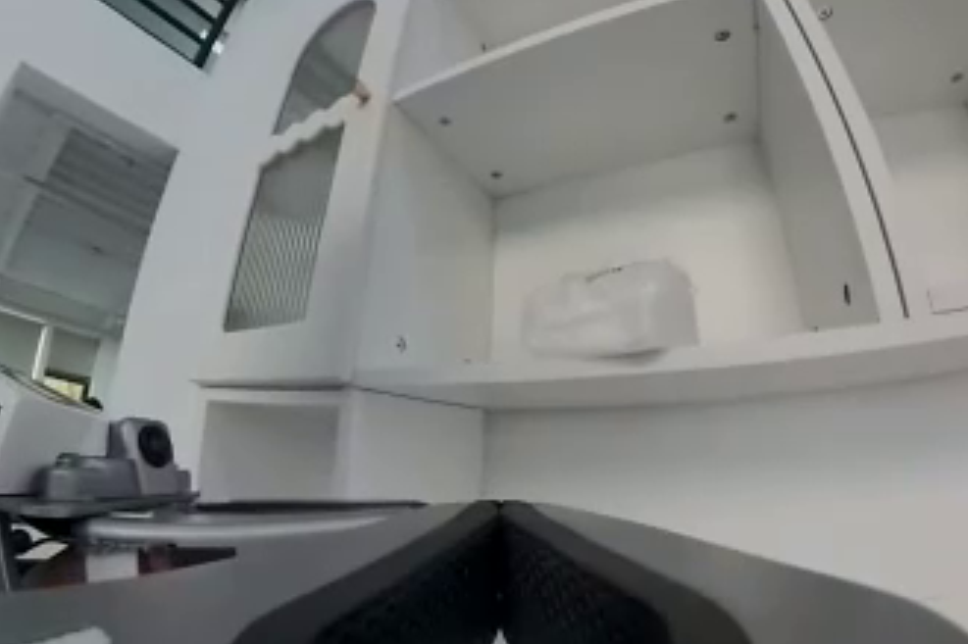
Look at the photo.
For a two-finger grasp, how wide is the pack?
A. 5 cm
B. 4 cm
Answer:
A
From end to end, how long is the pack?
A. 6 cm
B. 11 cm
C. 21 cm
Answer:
B
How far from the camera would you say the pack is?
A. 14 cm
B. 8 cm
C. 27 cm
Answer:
C
